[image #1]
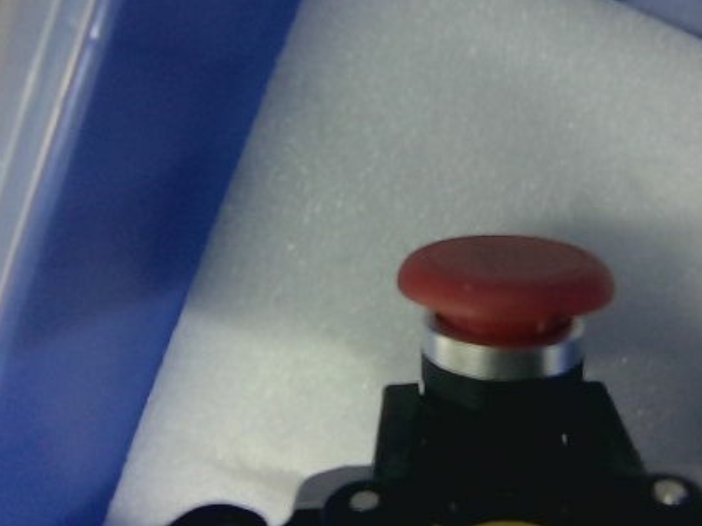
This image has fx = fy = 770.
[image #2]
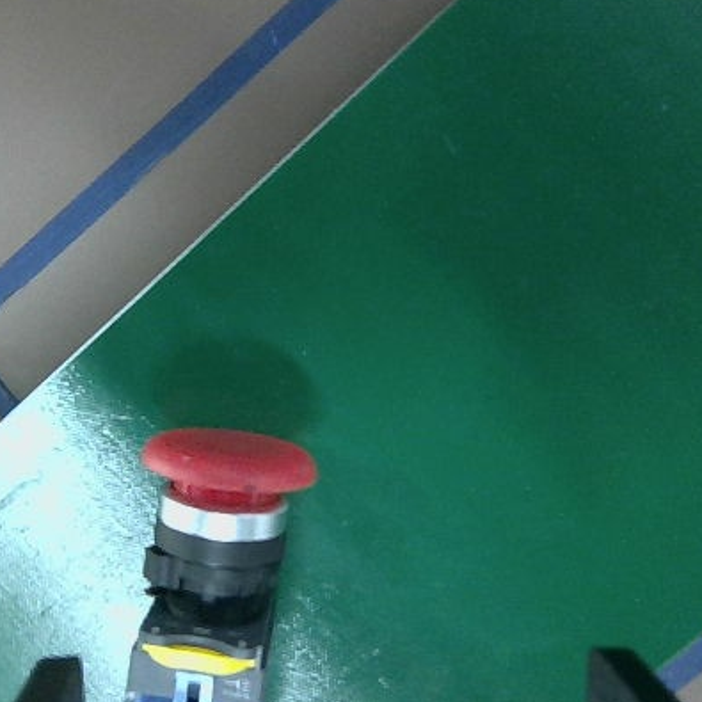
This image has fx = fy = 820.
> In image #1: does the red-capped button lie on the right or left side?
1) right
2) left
1
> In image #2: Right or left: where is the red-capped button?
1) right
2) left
2
